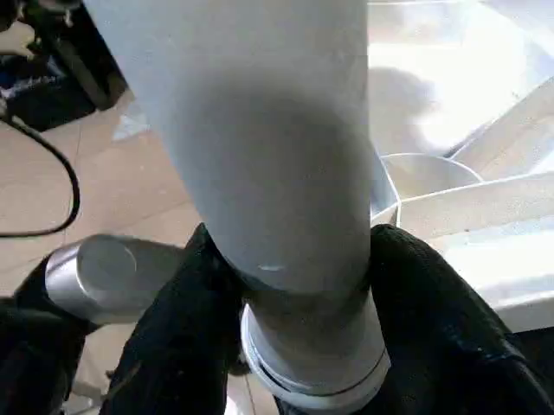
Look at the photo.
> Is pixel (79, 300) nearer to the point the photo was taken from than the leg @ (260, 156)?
No.
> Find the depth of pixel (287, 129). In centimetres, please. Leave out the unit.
6.5
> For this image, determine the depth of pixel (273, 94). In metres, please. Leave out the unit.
0.061
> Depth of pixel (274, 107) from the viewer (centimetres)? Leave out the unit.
6.2
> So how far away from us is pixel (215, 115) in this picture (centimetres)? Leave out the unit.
6.3
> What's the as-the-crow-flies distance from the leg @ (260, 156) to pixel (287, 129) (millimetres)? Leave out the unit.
8
